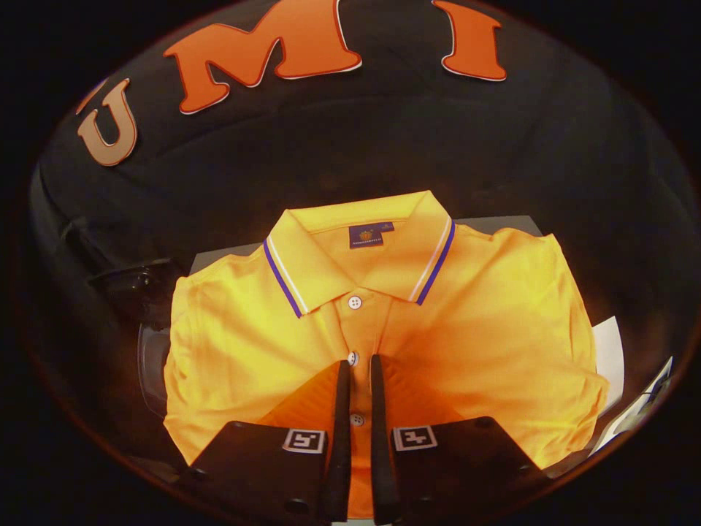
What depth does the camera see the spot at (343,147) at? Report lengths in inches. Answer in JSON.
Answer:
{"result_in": 18.5}
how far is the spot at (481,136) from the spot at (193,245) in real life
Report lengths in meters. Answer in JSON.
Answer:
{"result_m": 0.959}
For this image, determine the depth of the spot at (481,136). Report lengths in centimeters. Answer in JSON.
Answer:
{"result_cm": 42.6}
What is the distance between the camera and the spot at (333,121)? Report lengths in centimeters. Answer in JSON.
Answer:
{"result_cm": 41.1}
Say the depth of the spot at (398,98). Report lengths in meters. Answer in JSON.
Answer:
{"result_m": 0.362}
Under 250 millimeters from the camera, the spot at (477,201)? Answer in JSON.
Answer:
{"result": false}
